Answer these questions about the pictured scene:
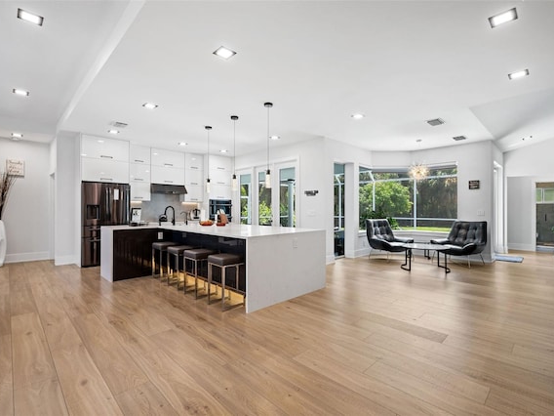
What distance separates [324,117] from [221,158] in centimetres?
415

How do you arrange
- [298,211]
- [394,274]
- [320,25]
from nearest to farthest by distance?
[320,25] → [394,274] → [298,211]

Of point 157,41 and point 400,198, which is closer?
point 157,41

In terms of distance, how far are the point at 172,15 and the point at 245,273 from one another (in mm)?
2828

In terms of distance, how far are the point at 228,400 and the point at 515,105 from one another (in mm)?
5692

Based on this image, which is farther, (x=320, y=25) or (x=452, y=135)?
(x=452, y=135)

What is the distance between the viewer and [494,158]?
265 inches

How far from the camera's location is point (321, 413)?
1736mm

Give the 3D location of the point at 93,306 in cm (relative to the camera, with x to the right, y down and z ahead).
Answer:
(-224, 120, 364)

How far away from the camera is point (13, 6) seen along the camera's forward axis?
2.68 m

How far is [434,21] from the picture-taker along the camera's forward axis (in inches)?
96.4

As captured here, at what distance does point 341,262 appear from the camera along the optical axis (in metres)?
6.67

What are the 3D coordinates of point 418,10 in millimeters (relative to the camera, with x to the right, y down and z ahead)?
(1122, -1558, 2307)

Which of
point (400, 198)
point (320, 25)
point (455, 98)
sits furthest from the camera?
point (400, 198)

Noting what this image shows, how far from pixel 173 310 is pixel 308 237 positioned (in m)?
1.99

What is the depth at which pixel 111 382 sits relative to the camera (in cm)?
206

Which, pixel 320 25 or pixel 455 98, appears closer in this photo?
pixel 320 25

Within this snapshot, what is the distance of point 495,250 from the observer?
7831 millimetres

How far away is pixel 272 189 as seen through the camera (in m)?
7.55

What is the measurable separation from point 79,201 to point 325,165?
519cm

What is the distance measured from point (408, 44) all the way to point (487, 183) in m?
5.30

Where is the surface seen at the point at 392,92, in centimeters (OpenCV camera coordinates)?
(155, -154, 391)

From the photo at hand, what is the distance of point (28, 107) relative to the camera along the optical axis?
5.28 meters
